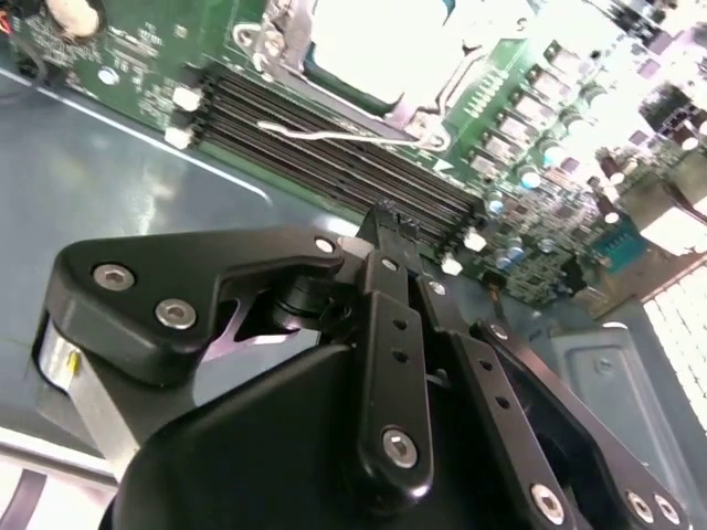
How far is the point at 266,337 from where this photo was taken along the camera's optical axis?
0.105 meters

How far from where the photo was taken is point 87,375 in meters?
0.068

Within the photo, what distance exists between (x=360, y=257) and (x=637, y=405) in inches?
5.40

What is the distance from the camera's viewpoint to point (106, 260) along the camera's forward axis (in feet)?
0.242

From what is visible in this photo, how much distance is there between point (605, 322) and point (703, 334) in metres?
0.046

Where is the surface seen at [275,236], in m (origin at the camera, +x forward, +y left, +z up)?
(0.105, 0.018, 0.006)

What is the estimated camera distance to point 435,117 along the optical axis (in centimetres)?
18.8

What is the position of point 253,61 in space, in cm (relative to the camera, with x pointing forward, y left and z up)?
(18.5, 4.2, 8.6)

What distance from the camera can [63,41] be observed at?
0.190 metres

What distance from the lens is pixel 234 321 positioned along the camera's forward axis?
3.85 inches

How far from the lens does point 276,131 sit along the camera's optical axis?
205 mm

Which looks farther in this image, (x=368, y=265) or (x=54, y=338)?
(x=368, y=265)

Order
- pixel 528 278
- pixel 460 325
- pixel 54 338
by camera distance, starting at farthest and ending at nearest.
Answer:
1. pixel 528 278
2. pixel 460 325
3. pixel 54 338

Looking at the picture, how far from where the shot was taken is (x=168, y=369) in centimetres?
6.8

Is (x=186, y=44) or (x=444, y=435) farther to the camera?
(x=186, y=44)

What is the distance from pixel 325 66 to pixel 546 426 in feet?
0.492

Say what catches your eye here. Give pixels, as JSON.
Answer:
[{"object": "thin wire locking lever", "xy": [331, 135]}]

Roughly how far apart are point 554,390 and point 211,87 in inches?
6.64
